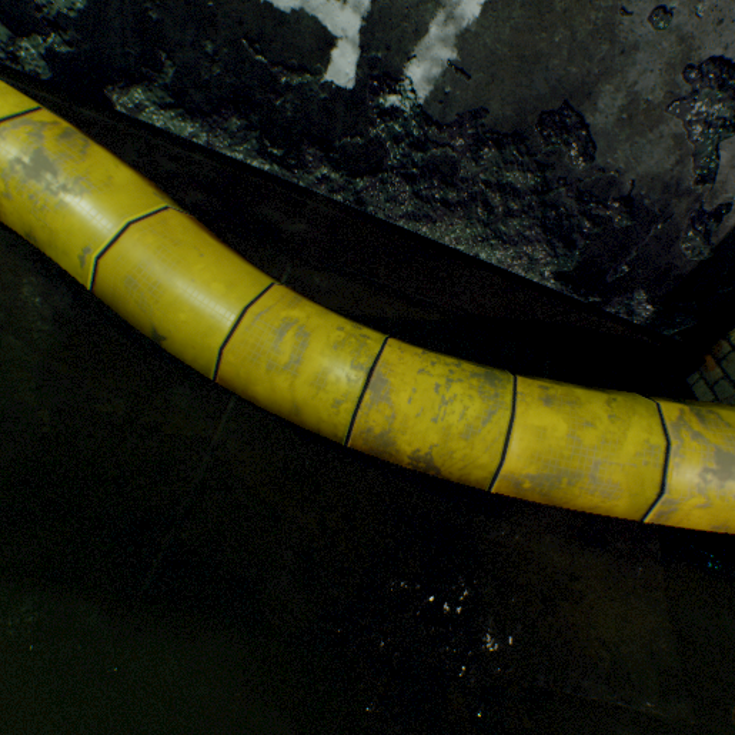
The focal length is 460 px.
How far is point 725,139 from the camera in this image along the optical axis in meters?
1.62

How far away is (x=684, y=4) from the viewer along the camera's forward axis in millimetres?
1406

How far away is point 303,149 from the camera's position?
1871mm

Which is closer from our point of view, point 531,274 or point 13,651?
point 13,651

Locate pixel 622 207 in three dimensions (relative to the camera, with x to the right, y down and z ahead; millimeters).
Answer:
(1062, -661, 1830)

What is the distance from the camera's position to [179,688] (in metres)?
1.23

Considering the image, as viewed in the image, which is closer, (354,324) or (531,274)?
(354,324)

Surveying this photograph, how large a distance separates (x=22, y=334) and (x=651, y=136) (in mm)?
2354

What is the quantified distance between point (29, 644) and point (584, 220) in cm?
232

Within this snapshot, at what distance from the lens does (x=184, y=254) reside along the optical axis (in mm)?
1471

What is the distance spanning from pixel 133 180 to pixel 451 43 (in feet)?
3.83

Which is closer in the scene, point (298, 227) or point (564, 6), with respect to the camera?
point (564, 6)

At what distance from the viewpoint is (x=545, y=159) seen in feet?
5.77

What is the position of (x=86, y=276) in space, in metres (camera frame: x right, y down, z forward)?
(-0.89, -0.29, 1.52)

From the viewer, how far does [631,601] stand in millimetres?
1692

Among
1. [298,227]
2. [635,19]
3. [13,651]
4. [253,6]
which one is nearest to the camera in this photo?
[13,651]

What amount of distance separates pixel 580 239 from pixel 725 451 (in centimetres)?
106

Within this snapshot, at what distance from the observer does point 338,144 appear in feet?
6.03

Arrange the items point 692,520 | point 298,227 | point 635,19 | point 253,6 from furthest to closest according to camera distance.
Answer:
point 298,227 → point 253,6 → point 635,19 → point 692,520

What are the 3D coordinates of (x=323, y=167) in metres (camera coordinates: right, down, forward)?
(-0.18, -0.83, 1.91)

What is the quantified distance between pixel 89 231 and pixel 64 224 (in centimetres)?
7

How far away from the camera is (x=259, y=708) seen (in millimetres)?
1248

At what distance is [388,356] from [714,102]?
1.48m
